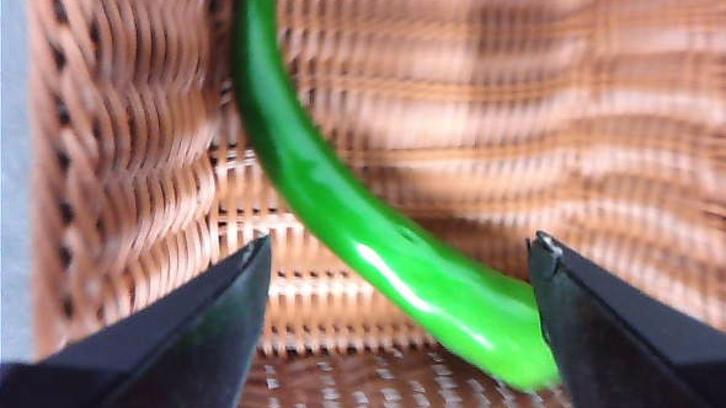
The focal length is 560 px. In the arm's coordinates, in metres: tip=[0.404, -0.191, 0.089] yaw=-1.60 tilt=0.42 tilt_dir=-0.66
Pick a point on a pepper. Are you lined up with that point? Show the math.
Pepper: pixel (480, 311)
Where the gripper would land: (369, 224)
Offset right in the image ~ 0.034 m
Offset up in the image ~ -0.028 m
Image right, in the arm's axes = (cos(yaw), sin(yaw)) = (cos(-1.60), sin(-1.60)) = (-0.029, -1.000)
Image up, in the arm's axes = (-sin(yaw), cos(yaw)) = (1.000, -0.029)
Move = offset right * image right + offset up * image up = 0.034 * (-0.029, -1.000) + (-0.028) * (1.000, -0.029) = (-0.029, -0.033) m
Goal = tip + move = (0.404, -0.191) + (-0.029, -0.033) = (0.375, -0.224) m
Length of the move = sqrt((-0.029)**2 + (-0.033)**2) = 0.044 m
Lined up (within 0.02 m)? 0.044 >= 0.02, so no
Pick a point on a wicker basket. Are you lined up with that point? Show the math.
Wicker basket: pixel (559, 65)
Where the gripper would land: (369, 224)
Offset right in the image ~ 0.080 m
Offset up in the image ~ 0.053 m
Image right, in the arm's axes = (cos(yaw), sin(yaw)) = (cos(-1.60), sin(-1.60)) = (-0.029, -1.000)
Image up, in the arm's axes = (-sin(yaw), cos(yaw)) = (1.000, -0.029)
Move = offset right * image right + offset up * image up = 0.080 * (-0.029, -1.000) + 0.053 * (1.000, -0.029) = (0.051, -0.082) m
Goal = tip + move = (0.404, -0.191) + (0.051, -0.082) = (0.455, -0.273) m
Length of the move = sqrt(0.051**2 + (-0.082)**2) = 0.097 m
Lined up (within 0.02 m)? 0.097 >= 0.02, so no
